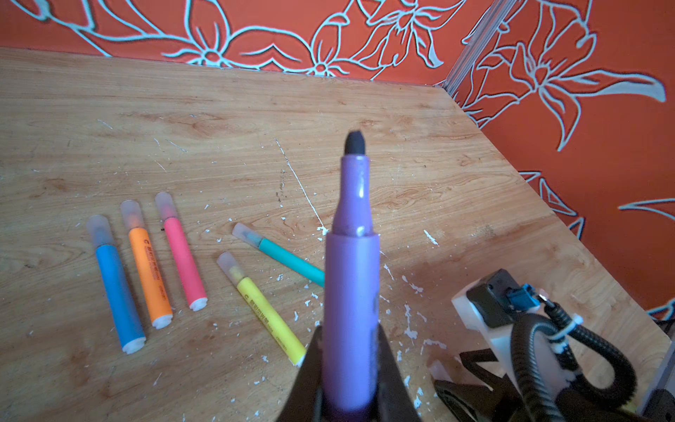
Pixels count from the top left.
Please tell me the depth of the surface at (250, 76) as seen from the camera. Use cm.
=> Close to 46 cm.
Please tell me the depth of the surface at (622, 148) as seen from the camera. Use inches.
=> The surface at (622, 148) sits about 19 in away.
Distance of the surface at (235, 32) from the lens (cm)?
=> That's 45 cm.
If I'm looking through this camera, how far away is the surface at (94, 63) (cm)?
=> Depth: 36 cm.
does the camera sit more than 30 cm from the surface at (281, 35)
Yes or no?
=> yes
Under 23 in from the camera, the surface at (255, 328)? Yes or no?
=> yes
